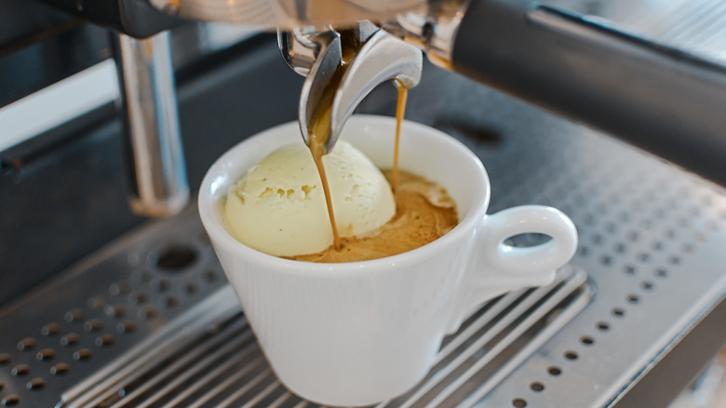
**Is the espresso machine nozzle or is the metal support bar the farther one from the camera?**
The metal support bar

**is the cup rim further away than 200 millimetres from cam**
Yep

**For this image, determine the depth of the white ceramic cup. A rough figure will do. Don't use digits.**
Three hundred forty millimetres

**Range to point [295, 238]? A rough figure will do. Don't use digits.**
Three hundred fifty-three millimetres

